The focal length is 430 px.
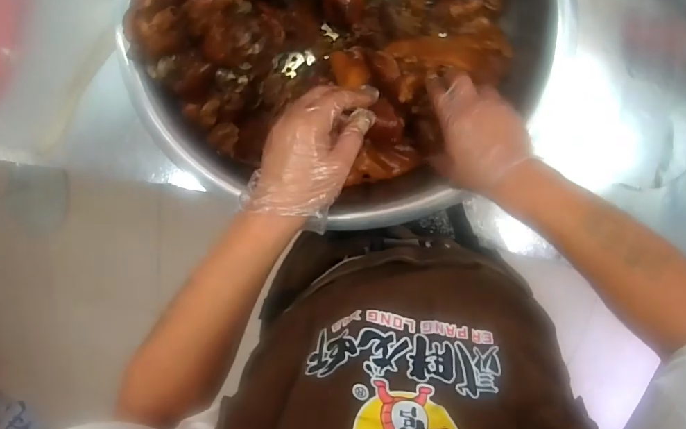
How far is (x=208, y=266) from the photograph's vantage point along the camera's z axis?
36.8 cm

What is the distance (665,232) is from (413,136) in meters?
0.525

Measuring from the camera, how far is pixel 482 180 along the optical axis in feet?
1.325

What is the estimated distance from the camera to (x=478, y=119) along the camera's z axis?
0.421m

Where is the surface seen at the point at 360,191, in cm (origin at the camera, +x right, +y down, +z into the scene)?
(2.5, -3.2, 59.6)

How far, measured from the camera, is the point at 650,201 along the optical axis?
62.9cm

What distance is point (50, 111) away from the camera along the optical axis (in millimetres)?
645

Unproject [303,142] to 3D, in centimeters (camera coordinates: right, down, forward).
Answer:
(-3.5, -6.4, 37.6)

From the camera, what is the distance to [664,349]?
284 millimetres

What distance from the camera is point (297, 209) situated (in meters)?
0.380

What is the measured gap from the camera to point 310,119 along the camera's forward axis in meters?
0.379

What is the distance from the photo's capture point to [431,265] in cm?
35.8

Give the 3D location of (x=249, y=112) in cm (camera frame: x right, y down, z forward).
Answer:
(-12.2, -13.6, 54.0)
